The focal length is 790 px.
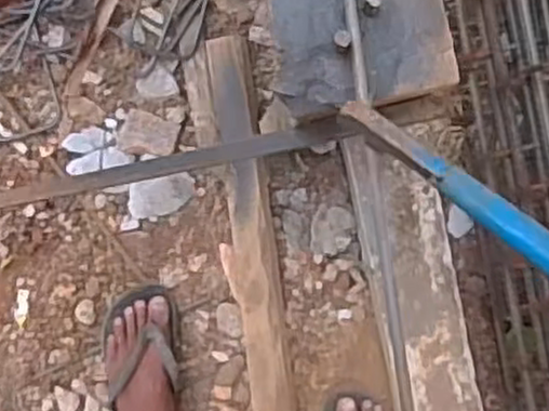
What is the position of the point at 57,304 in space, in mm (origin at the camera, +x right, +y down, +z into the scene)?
(-349, 155, 1296)

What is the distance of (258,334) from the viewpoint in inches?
51.45

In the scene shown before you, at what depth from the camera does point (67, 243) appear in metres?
1.296

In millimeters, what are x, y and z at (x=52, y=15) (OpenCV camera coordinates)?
(-362, -309, 1248)

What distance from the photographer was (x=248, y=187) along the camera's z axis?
1279 millimetres

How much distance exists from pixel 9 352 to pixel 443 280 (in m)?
0.700

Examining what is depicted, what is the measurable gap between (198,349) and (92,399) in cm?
18.4

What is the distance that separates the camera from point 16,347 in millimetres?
1288

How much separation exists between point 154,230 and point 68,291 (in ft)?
0.544

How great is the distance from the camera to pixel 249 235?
1.294 meters

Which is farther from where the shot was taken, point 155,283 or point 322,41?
point 155,283

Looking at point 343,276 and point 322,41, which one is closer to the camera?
point 322,41

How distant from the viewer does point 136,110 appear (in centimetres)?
128.8

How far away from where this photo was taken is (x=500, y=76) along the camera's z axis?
1.062 metres

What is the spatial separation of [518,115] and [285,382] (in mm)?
565

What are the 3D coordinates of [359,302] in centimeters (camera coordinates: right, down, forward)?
(14.2, 15.7, 136.1)

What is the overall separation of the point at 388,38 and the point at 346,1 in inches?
1.66

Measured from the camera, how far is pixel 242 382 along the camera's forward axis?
1.325 m

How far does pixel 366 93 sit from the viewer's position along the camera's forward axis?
1.692 feet

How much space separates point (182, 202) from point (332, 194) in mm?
255
